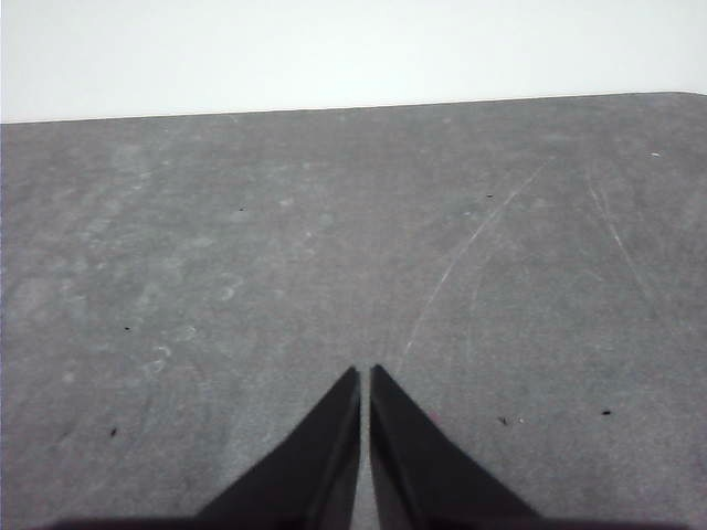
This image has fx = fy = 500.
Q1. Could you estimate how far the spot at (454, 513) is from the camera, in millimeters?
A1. Estimated at 66 mm.

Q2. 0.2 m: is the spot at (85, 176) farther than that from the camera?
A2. Yes.

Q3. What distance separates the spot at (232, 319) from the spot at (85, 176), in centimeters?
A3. It's about 31.2 cm.

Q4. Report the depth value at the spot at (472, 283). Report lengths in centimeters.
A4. Its depth is about 34.9 cm.

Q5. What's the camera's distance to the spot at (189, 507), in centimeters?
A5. It's 21.8 cm away.

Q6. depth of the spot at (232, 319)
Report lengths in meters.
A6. The depth is 0.323 m.

